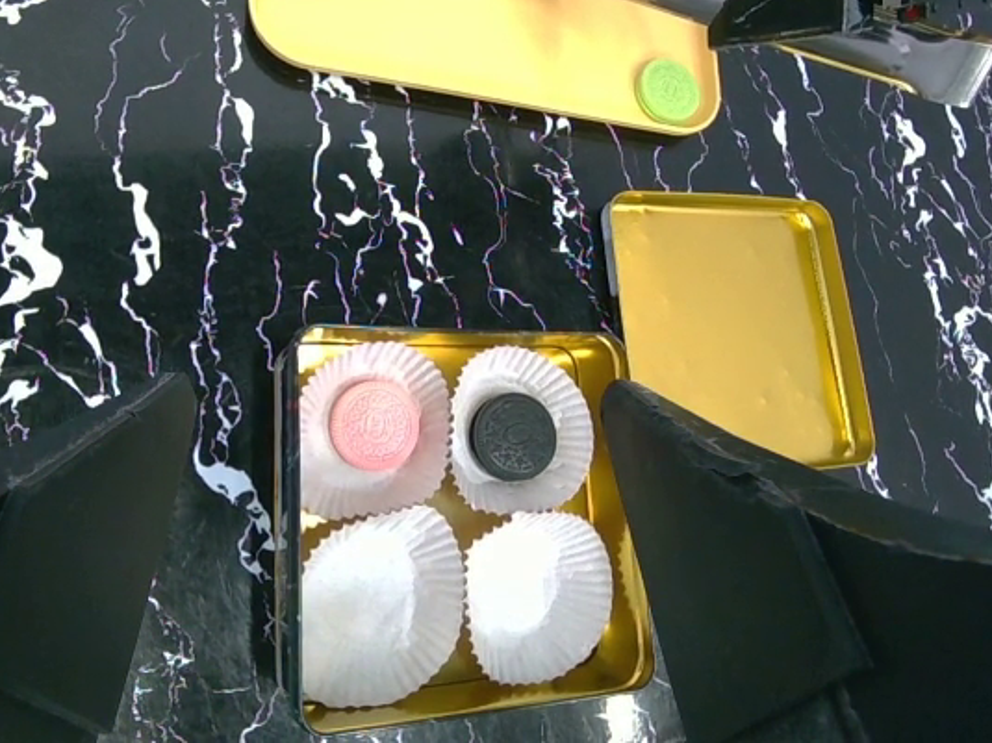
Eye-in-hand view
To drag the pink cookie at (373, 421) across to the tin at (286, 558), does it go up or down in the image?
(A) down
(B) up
(A) down

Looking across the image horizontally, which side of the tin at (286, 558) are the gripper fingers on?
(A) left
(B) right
(B) right

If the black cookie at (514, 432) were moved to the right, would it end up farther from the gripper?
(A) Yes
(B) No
(A) Yes

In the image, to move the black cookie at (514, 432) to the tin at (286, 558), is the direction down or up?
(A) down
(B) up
(A) down

